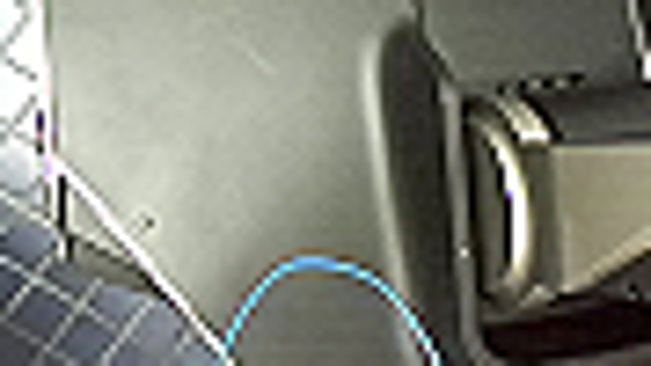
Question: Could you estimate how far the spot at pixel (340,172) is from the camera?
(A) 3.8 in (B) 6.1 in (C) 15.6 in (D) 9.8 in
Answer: C

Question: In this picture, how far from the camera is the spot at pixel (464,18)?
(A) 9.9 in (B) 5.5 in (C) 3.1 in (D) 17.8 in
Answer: D

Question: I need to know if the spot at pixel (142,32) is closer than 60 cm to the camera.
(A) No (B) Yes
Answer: B

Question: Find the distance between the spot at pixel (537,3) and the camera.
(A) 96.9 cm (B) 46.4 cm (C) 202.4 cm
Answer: B

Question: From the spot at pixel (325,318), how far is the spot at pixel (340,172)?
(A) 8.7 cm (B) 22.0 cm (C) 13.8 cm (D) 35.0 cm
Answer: A

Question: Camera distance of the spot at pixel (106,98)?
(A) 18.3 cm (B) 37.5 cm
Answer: B

